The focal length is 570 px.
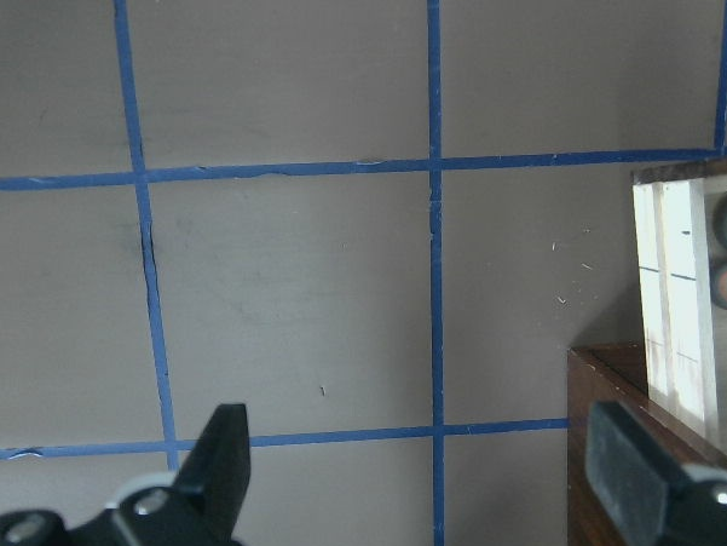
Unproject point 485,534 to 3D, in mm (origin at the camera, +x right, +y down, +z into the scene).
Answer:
(115, 247, 532)

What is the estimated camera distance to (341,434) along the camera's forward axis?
0.51 m

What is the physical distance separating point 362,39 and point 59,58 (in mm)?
233

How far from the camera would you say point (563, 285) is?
0.48 m

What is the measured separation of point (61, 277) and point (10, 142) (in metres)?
0.11

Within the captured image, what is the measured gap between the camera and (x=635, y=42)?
17.48 inches

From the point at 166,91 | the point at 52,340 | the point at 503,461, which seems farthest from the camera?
the point at 503,461

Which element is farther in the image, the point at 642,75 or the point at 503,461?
the point at 503,461

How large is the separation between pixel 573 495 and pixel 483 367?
0.15 m

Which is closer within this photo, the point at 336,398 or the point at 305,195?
the point at 305,195

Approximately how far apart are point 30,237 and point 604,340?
1.615ft

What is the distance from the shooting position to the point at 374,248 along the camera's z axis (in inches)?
18.65

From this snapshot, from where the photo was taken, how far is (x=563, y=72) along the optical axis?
44.8cm

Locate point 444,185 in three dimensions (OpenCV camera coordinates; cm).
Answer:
(6.7, -7.2, 46.4)

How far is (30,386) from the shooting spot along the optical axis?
1.609 ft

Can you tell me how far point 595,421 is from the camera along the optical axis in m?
0.13

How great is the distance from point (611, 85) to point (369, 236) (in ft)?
0.76

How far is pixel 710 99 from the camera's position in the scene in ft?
1.49

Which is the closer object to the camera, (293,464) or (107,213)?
(107,213)

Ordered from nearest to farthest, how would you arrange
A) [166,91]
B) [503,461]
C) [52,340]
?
1. [166,91]
2. [52,340]
3. [503,461]

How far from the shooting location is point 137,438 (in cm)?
50.3

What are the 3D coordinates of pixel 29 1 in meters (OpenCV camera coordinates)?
(-0.251, -0.204, 0.428)

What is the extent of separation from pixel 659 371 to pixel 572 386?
132mm
